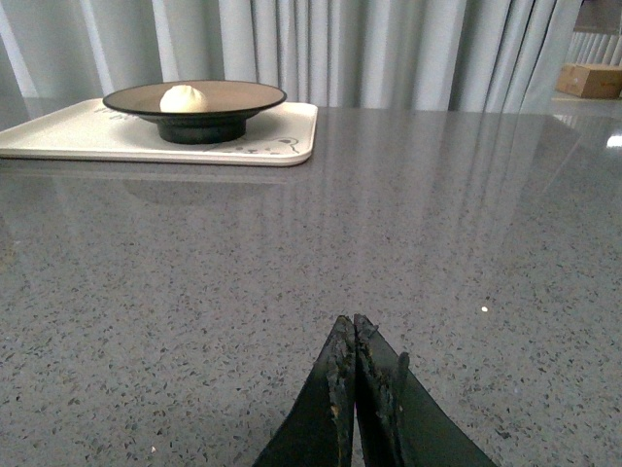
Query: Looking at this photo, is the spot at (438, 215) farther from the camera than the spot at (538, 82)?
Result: no
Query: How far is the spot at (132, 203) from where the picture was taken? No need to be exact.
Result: 335 millimetres
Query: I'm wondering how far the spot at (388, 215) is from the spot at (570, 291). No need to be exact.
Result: 140 millimetres
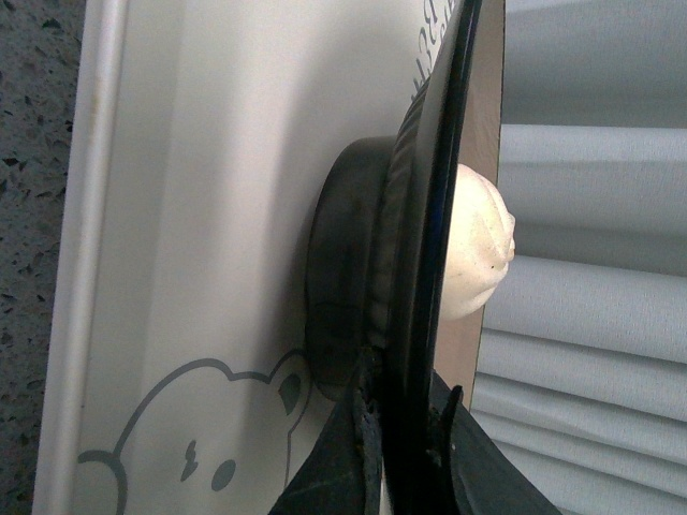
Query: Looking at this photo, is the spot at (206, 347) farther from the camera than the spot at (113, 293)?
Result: yes
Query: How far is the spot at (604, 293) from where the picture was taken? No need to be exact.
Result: 301 millimetres
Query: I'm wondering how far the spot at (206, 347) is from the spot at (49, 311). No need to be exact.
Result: 41 millimetres
